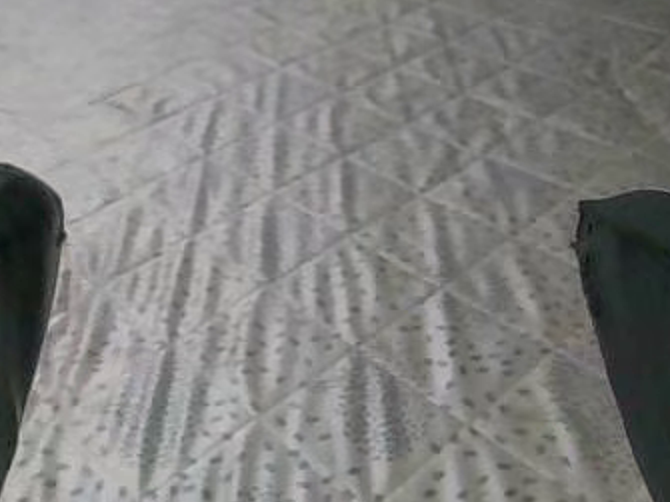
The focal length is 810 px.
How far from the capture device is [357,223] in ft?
2.365

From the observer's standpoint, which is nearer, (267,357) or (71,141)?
(267,357)

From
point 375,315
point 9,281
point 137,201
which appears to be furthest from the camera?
point 137,201

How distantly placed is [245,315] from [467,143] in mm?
310

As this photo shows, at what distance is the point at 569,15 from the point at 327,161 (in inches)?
17.12

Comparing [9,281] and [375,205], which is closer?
[9,281]

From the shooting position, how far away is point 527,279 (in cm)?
66.6

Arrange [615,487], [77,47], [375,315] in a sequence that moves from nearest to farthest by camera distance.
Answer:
[615,487], [375,315], [77,47]

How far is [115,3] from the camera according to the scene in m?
1.110

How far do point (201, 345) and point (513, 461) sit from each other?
22.9cm

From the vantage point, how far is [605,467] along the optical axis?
0.532 m

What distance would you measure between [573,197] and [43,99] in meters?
0.579

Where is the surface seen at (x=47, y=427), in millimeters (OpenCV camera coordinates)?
(-197, 120, 554)

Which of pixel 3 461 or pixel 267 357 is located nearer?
pixel 3 461

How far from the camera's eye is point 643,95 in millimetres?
880

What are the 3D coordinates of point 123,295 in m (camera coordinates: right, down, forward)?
(-0.172, 0.036, 0.653)

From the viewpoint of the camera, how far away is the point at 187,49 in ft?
3.246

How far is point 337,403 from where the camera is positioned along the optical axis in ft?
1.866

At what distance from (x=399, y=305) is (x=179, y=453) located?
203 millimetres

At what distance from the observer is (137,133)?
84.2 cm

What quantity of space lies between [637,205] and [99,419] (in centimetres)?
51.4

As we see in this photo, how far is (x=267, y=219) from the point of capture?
2.383 feet

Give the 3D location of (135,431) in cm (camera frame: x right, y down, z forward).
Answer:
(-13.5, 12.0, 55.0)
